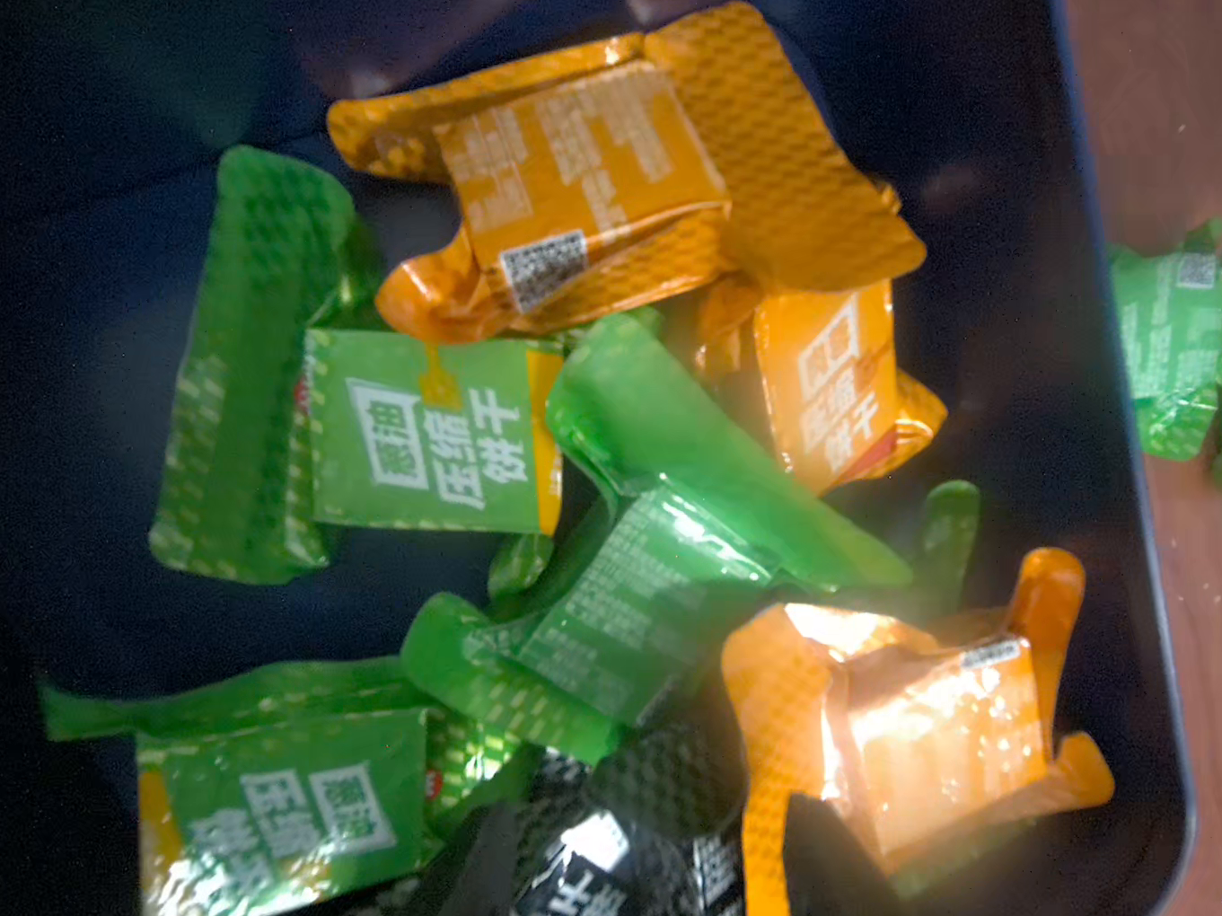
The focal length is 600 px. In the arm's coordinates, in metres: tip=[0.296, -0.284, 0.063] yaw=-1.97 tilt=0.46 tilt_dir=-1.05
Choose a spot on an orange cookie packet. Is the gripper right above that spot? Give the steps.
Orange cookie packet: at (646, 166)
Spot straight below the gripper: (633, 761)
Gap right in the image ≈ 0.004 m
Gap up in the image ≈ 0.099 m
Image right, in the arm's axes = (cos(yaw), sin(yaw)) = (cos(-1.97), sin(-1.97)) = (-0.389, -0.921)
Image up, in the arm's axes = (-sin(yaw), cos(yaw)) = (0.921, -0.389)
Move = gap right × image right + gap up × image up = 0.004 × (-0.389, -0.921) + 0.099 × (0.921, -0.389) = (0.090, -0.042) m
Target = tip + move = (0.296, -0.284) + (0.090, -0.042) = (0.386, -0.326) m
Distance to move = √(0.090² + (-0.042)²) = 0.099 m
Lined up (within 0.02 m)? 0.099 ≥ 0.02, so no
